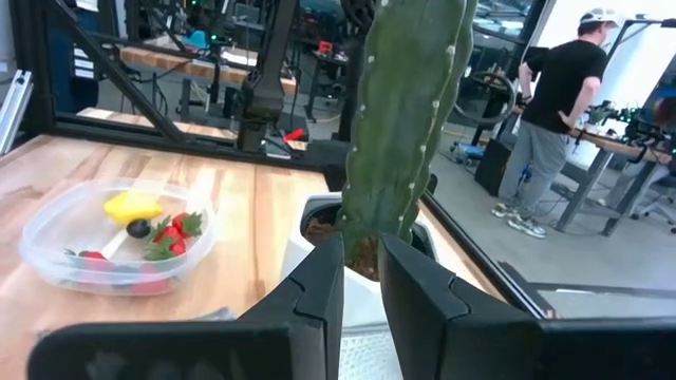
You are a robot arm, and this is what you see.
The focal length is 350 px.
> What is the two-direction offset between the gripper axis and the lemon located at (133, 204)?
Left 26.0 centimetres, then down 11.1 centimetres.
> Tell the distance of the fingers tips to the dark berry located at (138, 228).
Approximately 38.1 centimetres.
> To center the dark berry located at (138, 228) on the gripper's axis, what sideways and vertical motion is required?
Left 24.3 centimetres, then down 13.0 centimetres.
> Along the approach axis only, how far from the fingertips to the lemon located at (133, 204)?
Approximately 28.9 centimetres.
